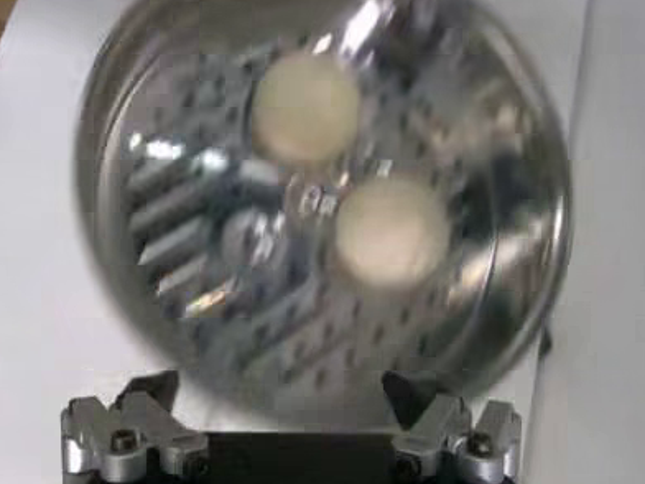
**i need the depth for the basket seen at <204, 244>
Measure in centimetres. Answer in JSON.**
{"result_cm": 35.1}

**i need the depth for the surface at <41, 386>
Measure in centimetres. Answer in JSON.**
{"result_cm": 43.2}

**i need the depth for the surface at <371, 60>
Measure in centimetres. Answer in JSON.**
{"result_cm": 41.1}

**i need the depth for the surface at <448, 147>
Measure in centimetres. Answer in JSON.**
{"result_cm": 41.3}

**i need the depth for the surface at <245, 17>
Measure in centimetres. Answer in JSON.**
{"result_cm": 39.0}

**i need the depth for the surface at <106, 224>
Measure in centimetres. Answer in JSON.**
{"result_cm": 33.0}

